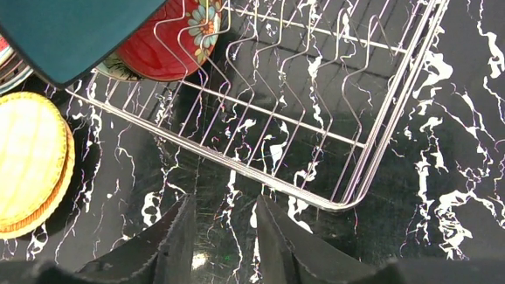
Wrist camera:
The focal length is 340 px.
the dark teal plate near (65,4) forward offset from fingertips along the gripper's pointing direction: 0.16 m.
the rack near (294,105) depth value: 0.39 m.
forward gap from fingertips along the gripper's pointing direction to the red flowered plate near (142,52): 0.24 m.
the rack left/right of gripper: Right.
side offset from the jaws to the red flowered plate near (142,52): 0.09 m left.
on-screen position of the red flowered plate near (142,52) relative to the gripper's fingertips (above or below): Above.
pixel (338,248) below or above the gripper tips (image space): Below.
